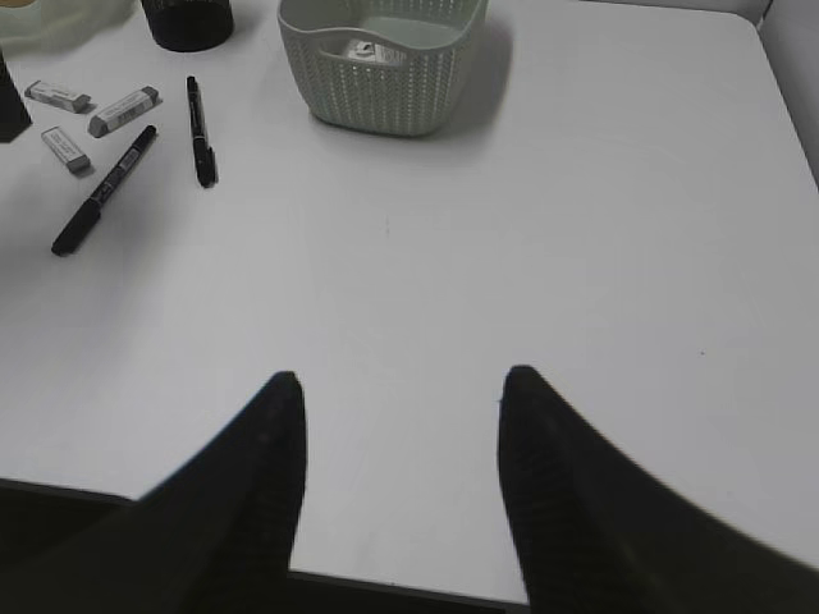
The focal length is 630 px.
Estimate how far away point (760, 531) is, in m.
0.324
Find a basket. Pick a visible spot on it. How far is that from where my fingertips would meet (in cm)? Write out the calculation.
Where the fingertips would meet: pixel (406, 414), depth ≈ 12.1 cm
Basket: pixel (385, 70), depth ≈ 45.9 cm
Ahead = object depth - fingertip depth = 45.9 - 12.1 = 33.8 cm
Right of the fingertips ≈ -1.8 cm
Down from the fingertips ≈ -18.0 cm
Straight-line distance = sqrt(ahead^2 + right^2 + down^2) = sqrt(33.8^2 + (-1.8)^2 + (-18.0)^2) = 38.3 cm
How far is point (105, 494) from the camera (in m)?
0.335
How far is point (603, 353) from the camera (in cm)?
38.8
